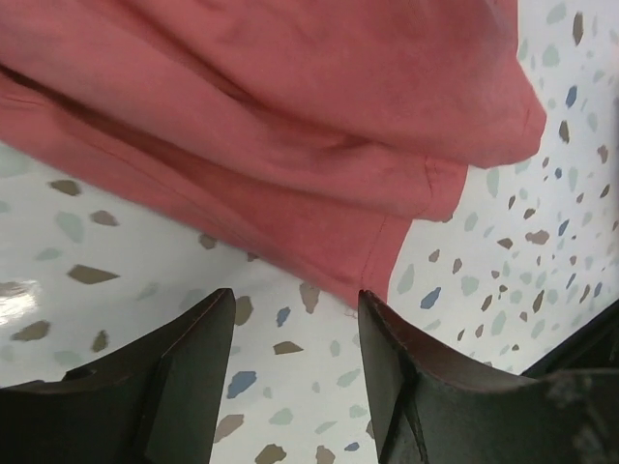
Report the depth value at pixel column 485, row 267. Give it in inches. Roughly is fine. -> 11
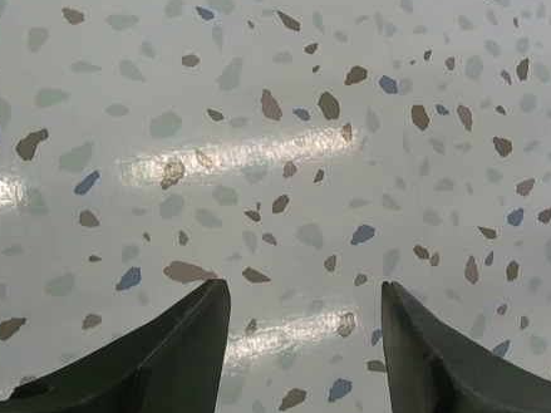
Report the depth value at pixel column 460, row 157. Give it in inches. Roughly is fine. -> 14
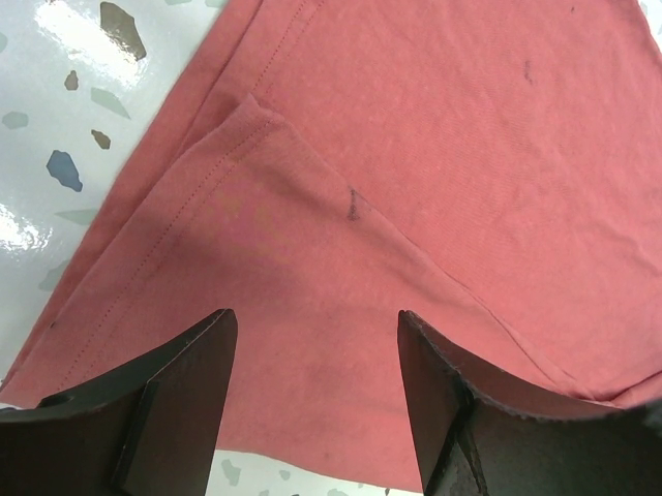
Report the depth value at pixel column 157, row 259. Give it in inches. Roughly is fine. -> 7
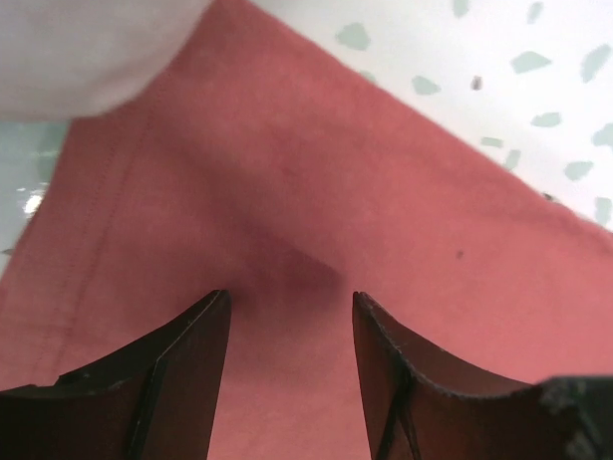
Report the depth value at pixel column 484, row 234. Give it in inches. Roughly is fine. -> 7
